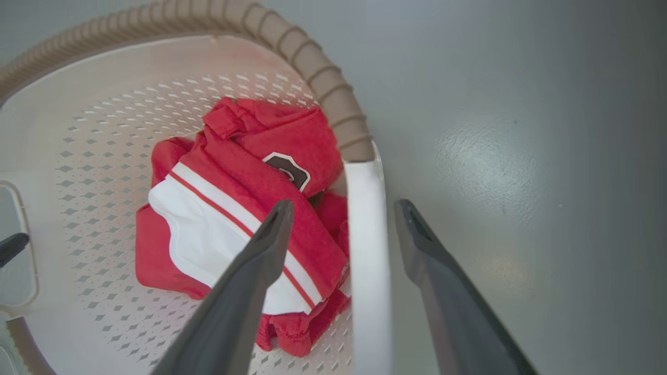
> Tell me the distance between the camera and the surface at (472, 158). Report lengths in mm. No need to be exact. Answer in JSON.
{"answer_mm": 171}
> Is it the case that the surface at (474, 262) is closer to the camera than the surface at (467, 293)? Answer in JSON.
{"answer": false}
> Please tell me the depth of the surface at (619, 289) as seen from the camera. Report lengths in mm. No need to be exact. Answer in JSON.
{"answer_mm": 149}
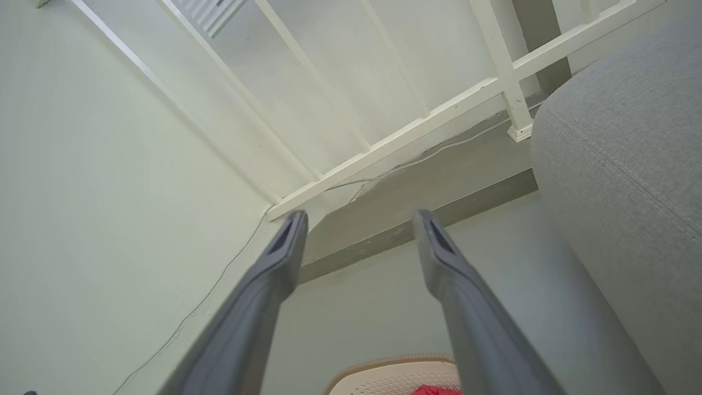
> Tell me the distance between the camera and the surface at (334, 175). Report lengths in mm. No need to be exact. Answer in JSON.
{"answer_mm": 838}
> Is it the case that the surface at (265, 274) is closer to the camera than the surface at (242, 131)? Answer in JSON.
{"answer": true}
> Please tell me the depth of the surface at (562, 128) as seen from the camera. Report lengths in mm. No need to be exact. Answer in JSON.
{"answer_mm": 318}
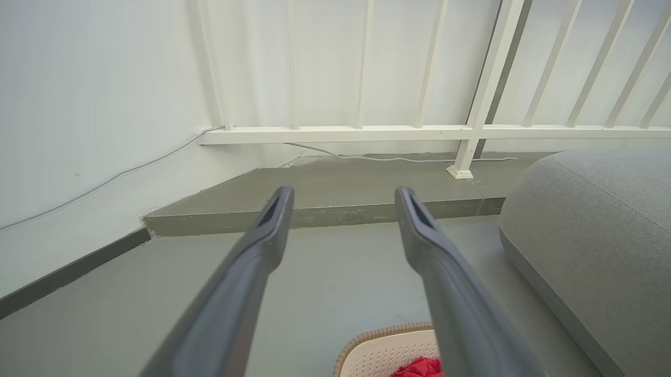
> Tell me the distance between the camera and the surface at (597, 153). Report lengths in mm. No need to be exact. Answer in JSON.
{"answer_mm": 500}
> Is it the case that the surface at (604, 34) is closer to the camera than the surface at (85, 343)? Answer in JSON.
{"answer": false}
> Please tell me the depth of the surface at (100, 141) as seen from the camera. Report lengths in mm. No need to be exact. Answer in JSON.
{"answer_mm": 541}
